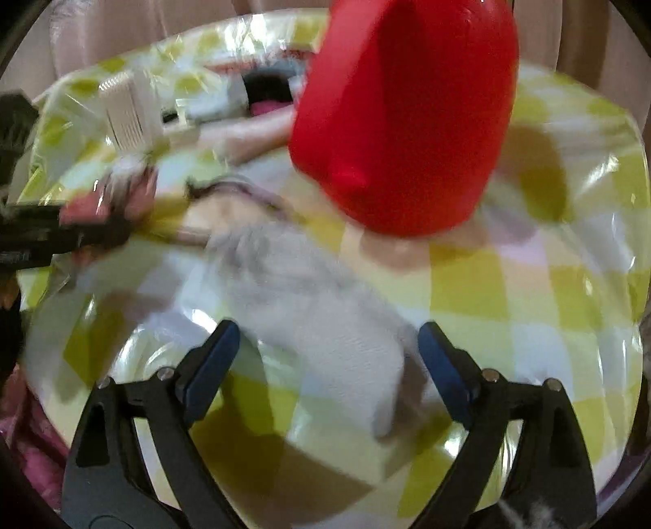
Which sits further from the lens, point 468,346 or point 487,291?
point 487,291
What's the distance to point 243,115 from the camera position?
0.279 m
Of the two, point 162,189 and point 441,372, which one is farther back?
point 162,189
